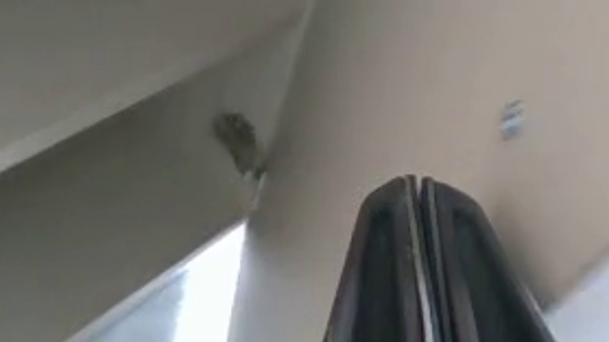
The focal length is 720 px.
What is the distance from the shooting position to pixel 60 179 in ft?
2.118

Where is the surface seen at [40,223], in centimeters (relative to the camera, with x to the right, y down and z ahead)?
(-22.1, 4.5, 61.8)

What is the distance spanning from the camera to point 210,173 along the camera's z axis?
0.681 m

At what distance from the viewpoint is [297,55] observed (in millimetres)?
517

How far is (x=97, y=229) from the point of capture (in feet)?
2.069

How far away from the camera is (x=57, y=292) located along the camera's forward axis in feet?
1.938

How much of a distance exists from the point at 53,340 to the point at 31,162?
0.166m

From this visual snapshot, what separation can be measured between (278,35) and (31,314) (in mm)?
296

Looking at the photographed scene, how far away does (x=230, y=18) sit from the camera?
0.457m

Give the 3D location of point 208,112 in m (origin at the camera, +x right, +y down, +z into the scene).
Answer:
(-0.080, -0.049, 0.622)

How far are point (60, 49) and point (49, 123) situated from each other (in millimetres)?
53

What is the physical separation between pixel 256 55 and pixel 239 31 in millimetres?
95

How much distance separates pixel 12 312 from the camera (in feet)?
1.875

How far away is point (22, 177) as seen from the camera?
63.9 centimetres

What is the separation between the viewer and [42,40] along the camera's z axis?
1.351 ft

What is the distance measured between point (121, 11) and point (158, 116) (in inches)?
9.82

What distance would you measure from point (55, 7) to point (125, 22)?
3.9 cm

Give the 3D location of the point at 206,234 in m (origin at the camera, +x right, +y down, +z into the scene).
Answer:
(-0.088, 0.058, 0.658)
